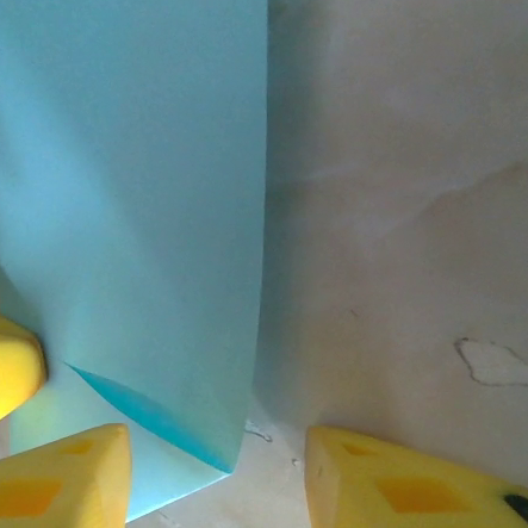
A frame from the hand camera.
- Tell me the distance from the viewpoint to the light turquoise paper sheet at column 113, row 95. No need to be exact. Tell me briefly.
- Depth: 10 cm.
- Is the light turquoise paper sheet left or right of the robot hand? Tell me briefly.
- left
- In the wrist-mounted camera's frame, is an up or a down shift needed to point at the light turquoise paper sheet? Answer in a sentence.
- Go up to aim at the light turquoise paper sheet.
